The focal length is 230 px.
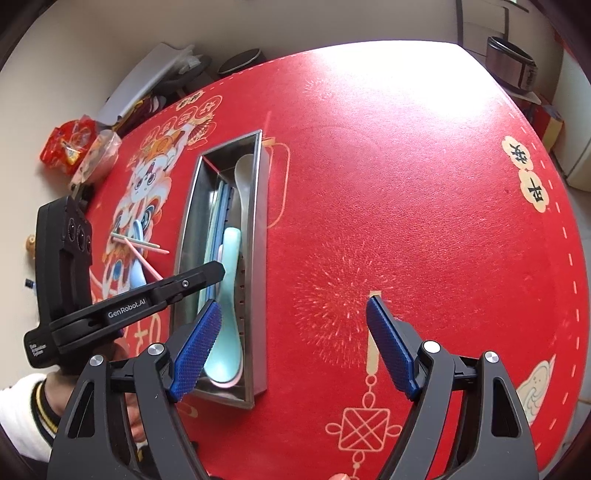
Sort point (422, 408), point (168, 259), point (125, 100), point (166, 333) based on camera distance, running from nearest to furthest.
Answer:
point (422, 408)
point (166, 333)
point (168, 259)
point (125, 100)

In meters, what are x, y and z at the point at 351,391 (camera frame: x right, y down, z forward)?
(0.051, 0.122, 0.158)

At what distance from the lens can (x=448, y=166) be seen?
193 millimetres

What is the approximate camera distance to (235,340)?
0.197m

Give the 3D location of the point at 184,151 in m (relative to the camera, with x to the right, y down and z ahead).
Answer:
(-0.200, -0.176, 0.371)

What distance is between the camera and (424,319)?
15.9cm

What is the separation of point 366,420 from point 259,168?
10.25 inches

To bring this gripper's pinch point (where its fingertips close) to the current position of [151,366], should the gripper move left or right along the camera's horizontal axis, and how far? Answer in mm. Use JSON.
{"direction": "left", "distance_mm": 50}

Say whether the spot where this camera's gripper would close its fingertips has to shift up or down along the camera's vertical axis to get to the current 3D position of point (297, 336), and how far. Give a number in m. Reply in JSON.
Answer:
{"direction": "down", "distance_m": 0.044}

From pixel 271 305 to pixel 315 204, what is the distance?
11.1 centimetres

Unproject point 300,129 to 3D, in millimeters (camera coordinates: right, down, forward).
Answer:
(13, -158, 282)

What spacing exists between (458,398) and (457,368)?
0.424 ft

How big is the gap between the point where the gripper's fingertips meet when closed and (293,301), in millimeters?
77

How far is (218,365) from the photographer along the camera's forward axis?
18.8 centimetres

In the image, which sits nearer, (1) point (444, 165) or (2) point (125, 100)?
(1) point (444, 165)

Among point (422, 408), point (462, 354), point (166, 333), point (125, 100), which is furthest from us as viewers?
point (125, 100)

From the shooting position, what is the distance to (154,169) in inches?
15.64

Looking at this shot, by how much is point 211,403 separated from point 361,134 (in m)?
0.354

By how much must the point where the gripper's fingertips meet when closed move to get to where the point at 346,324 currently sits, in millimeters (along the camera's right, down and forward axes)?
(46, 31, 52)

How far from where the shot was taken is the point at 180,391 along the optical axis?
61 mm

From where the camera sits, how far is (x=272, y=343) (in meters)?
0.196

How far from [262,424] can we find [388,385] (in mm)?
123

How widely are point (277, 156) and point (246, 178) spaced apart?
0.173 feet

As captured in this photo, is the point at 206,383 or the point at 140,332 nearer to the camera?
the point at 206,383

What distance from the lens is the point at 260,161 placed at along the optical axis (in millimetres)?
232

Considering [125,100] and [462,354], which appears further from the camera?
[125,100]

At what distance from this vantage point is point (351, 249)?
0.203 meters
